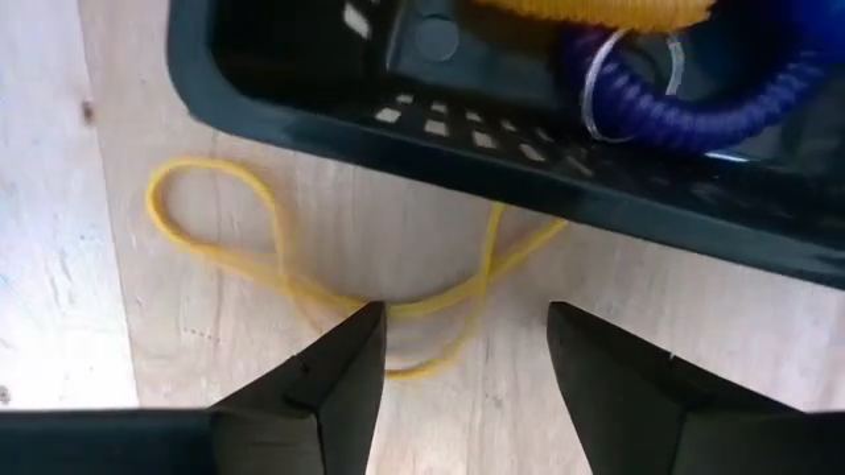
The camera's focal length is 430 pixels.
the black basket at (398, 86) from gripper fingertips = 0.058 m
